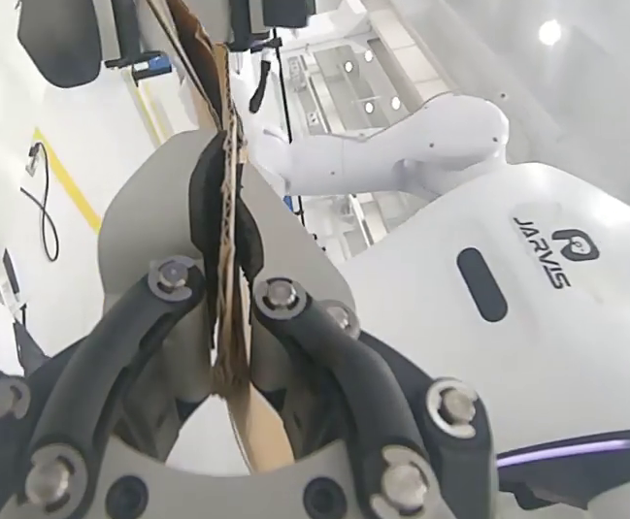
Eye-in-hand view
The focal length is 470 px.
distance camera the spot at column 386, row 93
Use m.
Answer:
6.8 m
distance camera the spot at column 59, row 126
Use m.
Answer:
1.8 m
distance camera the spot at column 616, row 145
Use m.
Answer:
5.0 m
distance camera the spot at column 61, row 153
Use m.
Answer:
1.8 m
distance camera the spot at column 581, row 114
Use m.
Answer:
5.3 m
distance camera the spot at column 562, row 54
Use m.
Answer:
5.2 m
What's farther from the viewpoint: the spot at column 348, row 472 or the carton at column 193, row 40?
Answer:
the carton at column 193, row 40
